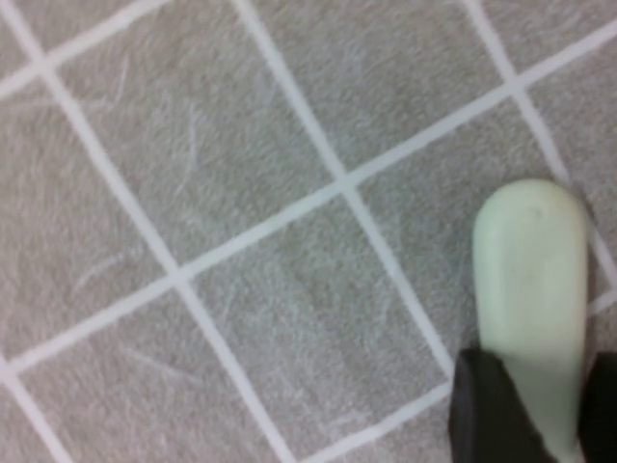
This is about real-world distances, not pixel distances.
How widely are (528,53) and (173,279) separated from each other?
3.30 inches

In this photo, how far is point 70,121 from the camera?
0.113 meters

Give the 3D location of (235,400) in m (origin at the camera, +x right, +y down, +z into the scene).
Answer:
(-0.015, 0.032, 0.121)

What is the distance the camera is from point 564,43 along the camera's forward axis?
0.117 m

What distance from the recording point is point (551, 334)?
0.371 feet

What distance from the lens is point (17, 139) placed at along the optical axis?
11.3 centimetres

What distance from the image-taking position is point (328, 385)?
12.1 centimetres

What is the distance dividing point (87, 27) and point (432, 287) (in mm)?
85

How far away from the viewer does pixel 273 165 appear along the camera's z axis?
11.6cm

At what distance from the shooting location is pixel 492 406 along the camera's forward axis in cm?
9.4

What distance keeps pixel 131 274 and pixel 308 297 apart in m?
0.036

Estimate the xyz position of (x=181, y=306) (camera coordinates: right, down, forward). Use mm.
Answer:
(-25, 12, 118)

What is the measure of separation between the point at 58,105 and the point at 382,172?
0.210ft

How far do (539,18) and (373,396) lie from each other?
83 mm

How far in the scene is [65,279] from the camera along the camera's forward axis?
0.116 meters

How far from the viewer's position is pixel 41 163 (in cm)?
11.3

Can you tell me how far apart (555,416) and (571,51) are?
7.2cm

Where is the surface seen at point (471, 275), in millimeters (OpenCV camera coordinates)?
(34, 6, 121)
